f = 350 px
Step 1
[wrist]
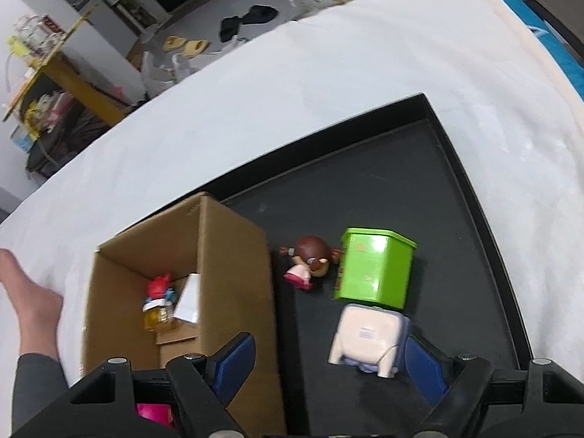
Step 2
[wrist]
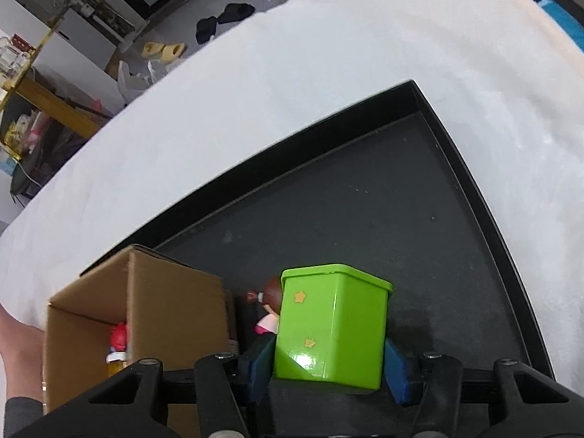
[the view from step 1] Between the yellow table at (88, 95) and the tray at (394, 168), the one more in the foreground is the tray.
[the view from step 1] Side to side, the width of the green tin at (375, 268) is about 2 in.
